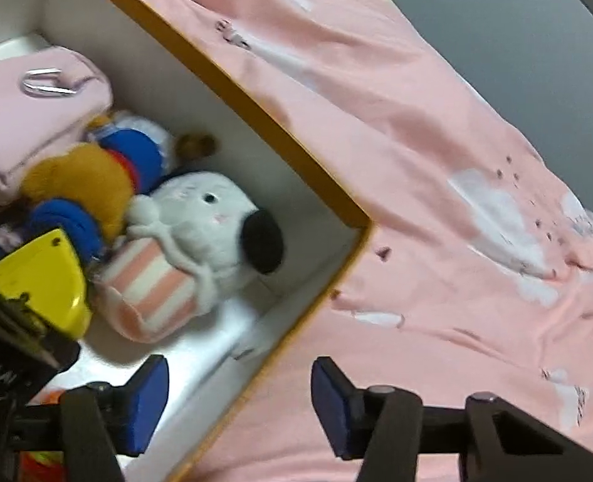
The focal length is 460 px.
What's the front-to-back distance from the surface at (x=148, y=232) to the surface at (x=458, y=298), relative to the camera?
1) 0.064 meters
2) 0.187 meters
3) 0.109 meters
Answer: 2)
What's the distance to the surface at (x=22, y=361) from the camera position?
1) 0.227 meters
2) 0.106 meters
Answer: 2)
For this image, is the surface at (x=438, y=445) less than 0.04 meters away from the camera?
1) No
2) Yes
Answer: 1)
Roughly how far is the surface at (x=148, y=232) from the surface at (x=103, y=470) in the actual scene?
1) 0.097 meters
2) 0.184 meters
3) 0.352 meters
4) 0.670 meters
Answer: 2)
